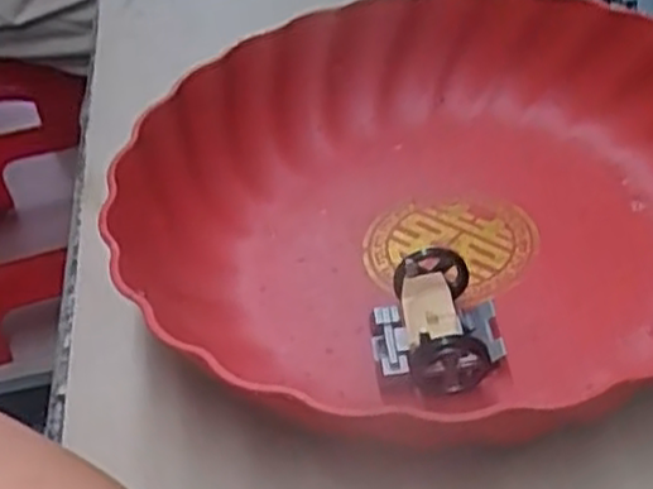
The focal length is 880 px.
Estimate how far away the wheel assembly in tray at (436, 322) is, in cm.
31.0
